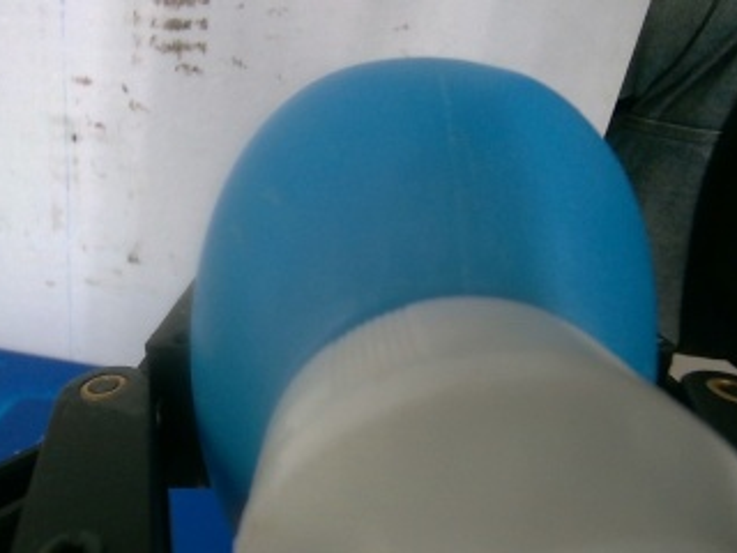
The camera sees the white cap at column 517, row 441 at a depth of 5.5 centimetres.
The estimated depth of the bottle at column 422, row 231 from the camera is 8.0 centimetres.
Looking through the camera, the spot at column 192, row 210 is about 28.8 centimetres away.
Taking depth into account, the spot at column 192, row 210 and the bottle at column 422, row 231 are 23.8 centimetres apart.
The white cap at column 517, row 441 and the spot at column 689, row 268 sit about 45.5 centimetres from each other.
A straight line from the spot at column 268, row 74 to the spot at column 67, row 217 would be 14.7 centimetres long.
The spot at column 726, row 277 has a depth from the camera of 41.2 centimetres.
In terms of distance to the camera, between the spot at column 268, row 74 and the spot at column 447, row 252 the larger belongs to the spot at column 268, row 74.
